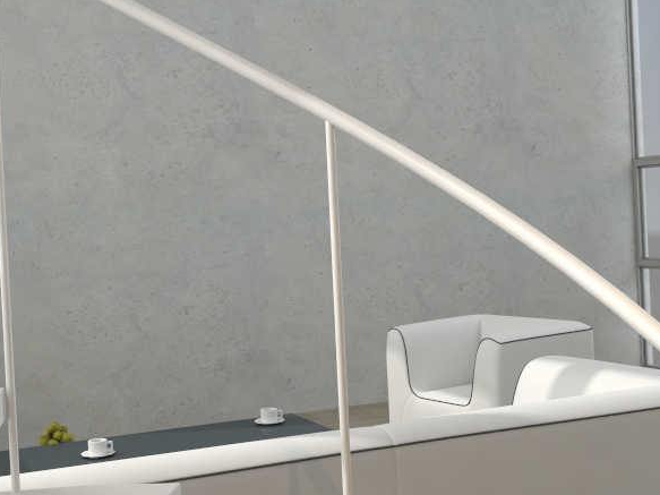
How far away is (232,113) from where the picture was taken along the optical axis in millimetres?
6455

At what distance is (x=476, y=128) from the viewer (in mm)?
7271

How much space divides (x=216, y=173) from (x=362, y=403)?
187cm

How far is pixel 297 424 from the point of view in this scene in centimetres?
443

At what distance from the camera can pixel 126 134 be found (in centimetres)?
615

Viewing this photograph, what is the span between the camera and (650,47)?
25.3 feet

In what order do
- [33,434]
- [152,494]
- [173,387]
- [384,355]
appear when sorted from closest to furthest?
[152,494]
[33,434]
[173,387]
[384,355]

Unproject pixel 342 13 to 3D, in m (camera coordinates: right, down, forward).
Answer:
(0.08, -1.59, 6.80)

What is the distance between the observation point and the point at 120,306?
614 cm

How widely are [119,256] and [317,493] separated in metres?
3.79

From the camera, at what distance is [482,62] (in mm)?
7291

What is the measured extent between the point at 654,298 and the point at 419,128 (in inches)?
92.0

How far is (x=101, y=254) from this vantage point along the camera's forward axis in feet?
20.0

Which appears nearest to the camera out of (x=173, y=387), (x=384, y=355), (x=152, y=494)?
(x=152, y=494)

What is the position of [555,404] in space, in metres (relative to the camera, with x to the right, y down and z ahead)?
(0.66, 0.46, 3.00)

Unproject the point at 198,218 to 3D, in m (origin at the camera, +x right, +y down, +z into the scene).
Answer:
(-0.84, -0.19, 6.36)

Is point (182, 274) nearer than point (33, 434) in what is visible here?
No

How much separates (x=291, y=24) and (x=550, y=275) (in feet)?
8.85

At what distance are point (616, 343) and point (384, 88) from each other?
2.73 meters

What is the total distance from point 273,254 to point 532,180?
213 centimetres

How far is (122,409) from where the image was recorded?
6.16 m

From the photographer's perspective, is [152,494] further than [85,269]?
No
